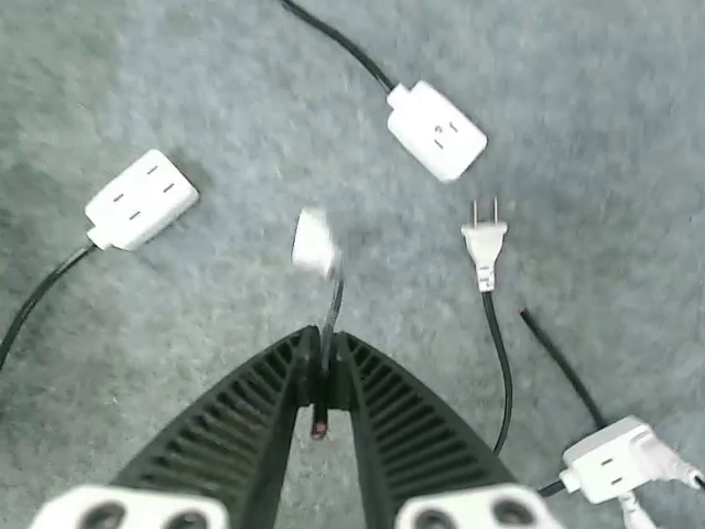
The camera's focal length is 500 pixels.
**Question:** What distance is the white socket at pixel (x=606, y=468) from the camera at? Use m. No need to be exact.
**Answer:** 0.29 m

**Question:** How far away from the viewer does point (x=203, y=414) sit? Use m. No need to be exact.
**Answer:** 0.09 m

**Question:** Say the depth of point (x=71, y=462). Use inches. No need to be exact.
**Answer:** 11 in

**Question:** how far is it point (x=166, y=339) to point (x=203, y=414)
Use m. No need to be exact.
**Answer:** 0.20 m

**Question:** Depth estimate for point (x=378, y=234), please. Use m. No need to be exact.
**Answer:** 0.29 m

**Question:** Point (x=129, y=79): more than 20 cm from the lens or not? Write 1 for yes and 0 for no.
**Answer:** 1

